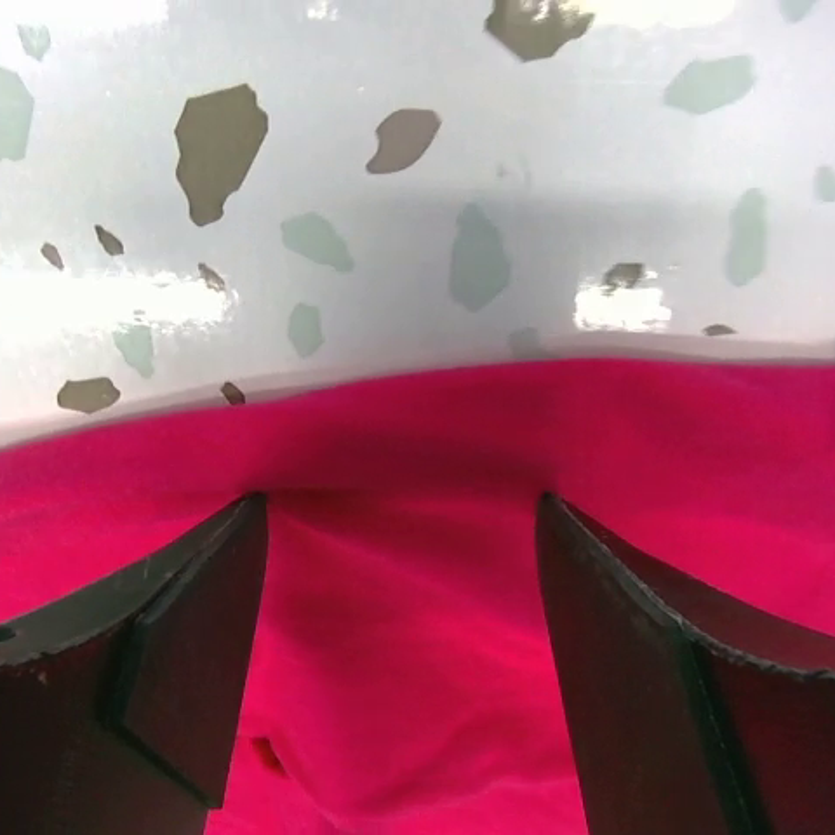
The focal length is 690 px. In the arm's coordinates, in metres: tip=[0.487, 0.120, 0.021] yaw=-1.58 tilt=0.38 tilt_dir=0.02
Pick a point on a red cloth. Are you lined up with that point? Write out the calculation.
Red cloth: at (404, 705)
Going straight down, the gripper lands at: (399, 502)
Gap right in the picture ≈ 0.002 m
Gap up in the picture ≈ -0.062 m
Picture right, in the arm's axes = (cos(yaw), sin(yaw)) = (cos(-1.58), sin(-1.58)) = (-0.009, -1.000)
Picture up, in the arm's axes = (-sin(yaw), cos(yaw)) = (1.000, -0.009)
Move = gap right × picture right + gap up × picture up = 0.002 × (-0.009, -1.000) + (-0.062) × (1.000, -0.009) = (-0.062, -0.001) m
Goal = tip + move = (0.487, 0.120) + (-0.062, -0.001) = (0.425, 0.119) m
Length of the move = √((-0.062)² + (-0.001)²) = 0.062 m
Lined up (within 0.02 m)? 0.062 ≥ 0.02, so no
